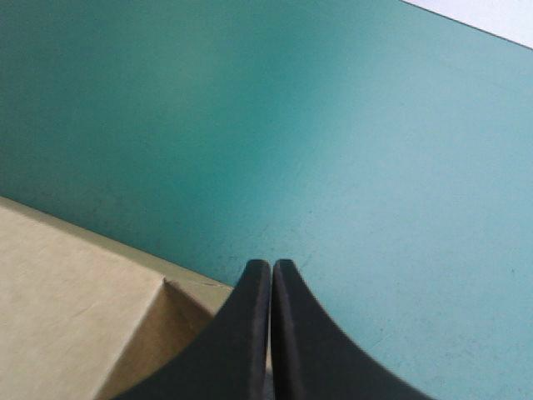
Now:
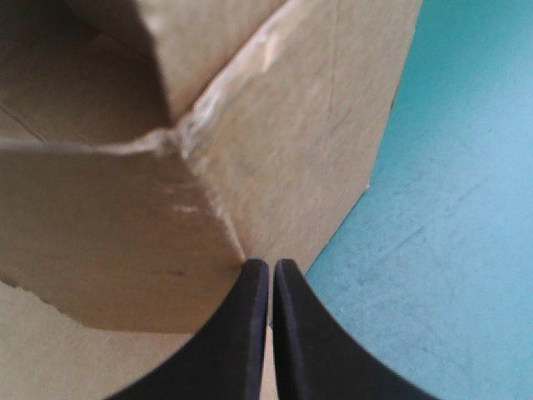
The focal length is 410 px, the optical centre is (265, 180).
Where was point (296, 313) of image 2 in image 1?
on the gripper
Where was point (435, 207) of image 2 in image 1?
hidden
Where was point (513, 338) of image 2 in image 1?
hidden
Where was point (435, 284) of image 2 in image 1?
hidden
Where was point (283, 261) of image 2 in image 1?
on the gripper
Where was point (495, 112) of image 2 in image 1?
[314, 204]
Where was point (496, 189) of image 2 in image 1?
[320, 270]
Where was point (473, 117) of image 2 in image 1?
[299, 213]
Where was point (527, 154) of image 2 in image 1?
[338, 234]
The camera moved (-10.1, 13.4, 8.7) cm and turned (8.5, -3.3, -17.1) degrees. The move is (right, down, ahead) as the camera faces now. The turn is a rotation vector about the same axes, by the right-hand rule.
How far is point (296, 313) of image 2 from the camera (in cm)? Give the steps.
Same point in image 1: it moves with the camera, so can't triangulate
Estimated depth ≈ 8.8 cm
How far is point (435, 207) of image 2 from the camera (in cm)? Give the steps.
Same point in image 1: hidden, so can't triangulate
Estimated depth ≈ 24.0 cm
